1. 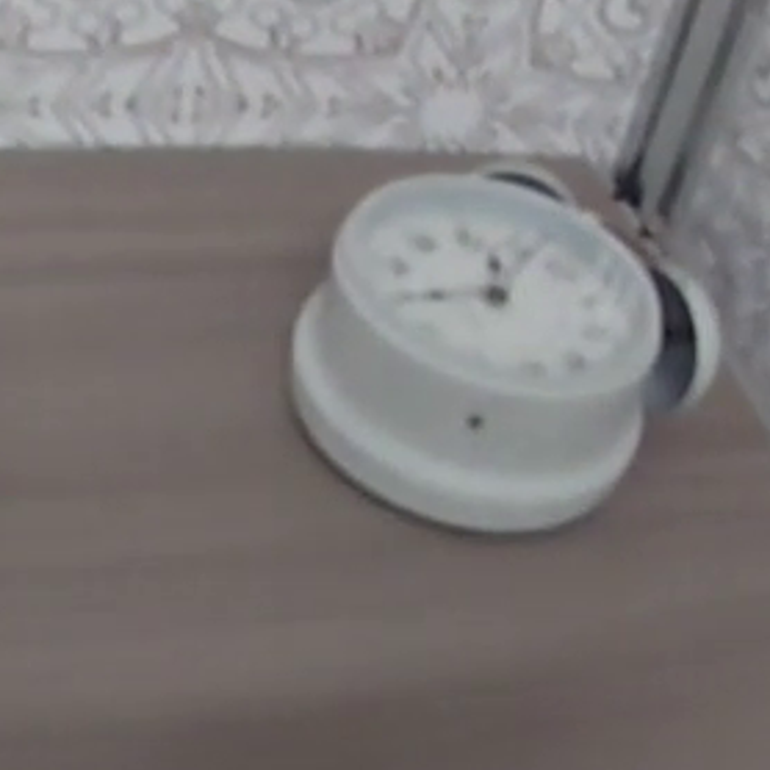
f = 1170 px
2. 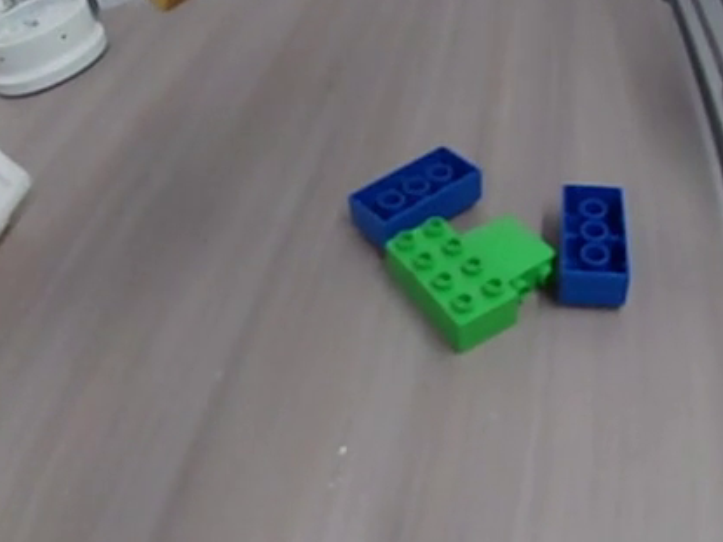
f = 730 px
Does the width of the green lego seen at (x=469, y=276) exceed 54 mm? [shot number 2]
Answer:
No
